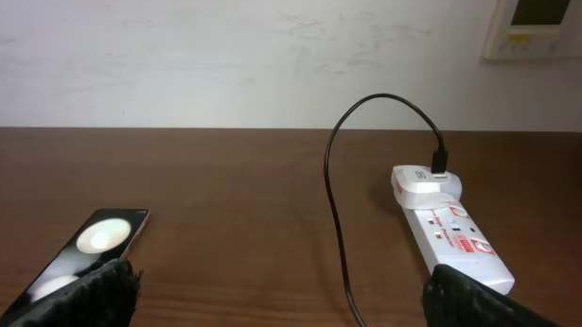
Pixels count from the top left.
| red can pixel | no red can in view |
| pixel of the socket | (x=453, y=231) |
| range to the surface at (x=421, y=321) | 26.3 cm |
